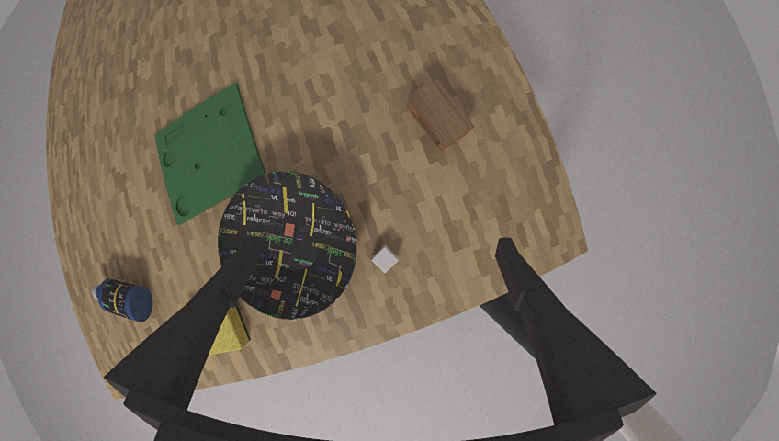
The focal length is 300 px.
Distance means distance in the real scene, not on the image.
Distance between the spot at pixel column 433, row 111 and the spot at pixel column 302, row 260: 284 millimeters
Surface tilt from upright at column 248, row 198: 42°
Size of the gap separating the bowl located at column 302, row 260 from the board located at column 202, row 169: 37 millimeters
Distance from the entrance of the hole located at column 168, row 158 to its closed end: 6 millimeters
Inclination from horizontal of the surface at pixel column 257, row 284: 43°
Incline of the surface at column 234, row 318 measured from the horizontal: 89°
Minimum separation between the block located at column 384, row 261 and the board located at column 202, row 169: 199 millimeters
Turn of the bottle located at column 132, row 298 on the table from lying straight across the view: 2°
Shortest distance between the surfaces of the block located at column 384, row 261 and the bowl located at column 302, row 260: 32 millimeters
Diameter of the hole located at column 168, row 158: 30 millimeters
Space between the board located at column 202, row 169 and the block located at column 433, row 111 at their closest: 236 millimeters
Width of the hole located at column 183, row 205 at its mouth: 35 millimeters
